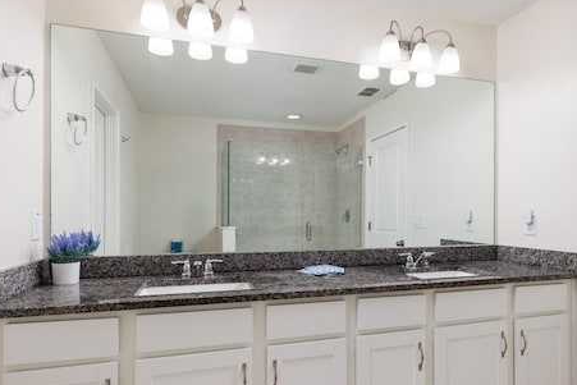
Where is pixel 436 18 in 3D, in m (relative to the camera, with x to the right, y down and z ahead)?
(0.90, -1.04, 2.35)

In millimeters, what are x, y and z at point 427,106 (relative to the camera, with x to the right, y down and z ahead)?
(858, -520, 2351)

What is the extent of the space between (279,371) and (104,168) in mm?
1280

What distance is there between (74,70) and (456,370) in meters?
2.22

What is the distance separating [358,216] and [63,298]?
1476mm

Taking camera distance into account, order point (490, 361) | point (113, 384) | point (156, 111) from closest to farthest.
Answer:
point (113, 384) < point (490, 361) < point (156, 111)

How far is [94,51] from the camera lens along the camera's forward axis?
1923 millimetres

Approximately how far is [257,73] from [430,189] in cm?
124

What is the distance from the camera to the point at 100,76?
76.9 inches

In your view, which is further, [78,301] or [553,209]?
[553,209]

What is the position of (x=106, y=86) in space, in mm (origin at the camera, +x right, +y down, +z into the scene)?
(-872, -506, 1976)

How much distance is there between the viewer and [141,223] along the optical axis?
6.41 ft

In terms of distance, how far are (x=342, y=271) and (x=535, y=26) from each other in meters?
1.77

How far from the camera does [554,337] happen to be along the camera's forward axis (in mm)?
1805

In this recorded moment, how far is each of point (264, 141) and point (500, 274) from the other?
140 centimetres

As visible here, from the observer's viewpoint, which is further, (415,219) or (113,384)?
(415,219)

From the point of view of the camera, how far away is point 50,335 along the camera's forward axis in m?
1.28

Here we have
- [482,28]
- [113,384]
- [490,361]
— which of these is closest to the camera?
[113,384]

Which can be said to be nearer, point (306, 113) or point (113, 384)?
point (113, 384)

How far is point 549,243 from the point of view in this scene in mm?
1999

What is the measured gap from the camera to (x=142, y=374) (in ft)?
4.38

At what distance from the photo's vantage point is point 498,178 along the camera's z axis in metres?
2.37

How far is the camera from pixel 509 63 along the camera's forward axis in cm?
233
